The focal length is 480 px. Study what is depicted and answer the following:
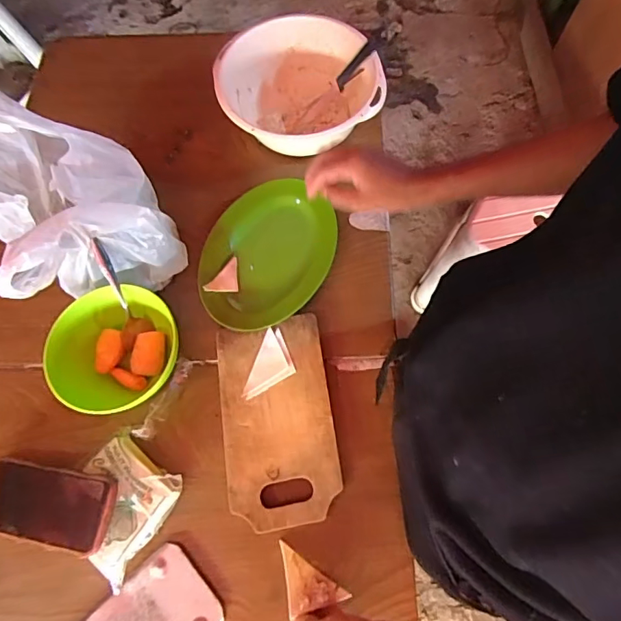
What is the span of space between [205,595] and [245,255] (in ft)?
1.356

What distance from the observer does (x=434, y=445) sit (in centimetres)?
38.5

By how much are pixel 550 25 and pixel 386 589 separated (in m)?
1.861

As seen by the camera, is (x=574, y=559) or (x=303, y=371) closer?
(x=574, y=559)

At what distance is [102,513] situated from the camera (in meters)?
0.591

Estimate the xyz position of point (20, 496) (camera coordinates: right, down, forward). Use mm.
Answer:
(-332, 210, 614)

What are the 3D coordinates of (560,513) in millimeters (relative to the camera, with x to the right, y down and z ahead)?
(133, 105, 262)

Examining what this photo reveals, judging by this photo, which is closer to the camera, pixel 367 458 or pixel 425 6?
pixel 367 458

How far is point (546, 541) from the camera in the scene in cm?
27.9

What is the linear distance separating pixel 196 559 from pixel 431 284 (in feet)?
2.880

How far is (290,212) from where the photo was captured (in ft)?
2.362

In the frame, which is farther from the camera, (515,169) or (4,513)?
(4,513)

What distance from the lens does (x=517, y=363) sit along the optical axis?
291mm

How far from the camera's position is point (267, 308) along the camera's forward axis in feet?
2.257

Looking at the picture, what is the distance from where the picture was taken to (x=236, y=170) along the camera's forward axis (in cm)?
76.2

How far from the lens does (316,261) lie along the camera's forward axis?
2.325 feet

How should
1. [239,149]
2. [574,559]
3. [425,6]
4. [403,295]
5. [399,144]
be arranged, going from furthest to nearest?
[425,6] → [399,144] → [403,295] → [239,149] → [574,559]

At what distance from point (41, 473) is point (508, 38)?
2073 millimetres

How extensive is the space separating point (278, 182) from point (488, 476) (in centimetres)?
52.6

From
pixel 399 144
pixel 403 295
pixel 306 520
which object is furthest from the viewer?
pixel 399 144

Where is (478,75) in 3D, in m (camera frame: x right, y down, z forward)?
(0.666, -0.927, 1.768)

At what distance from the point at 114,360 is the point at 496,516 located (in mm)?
500

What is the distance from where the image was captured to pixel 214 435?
25.60 inches
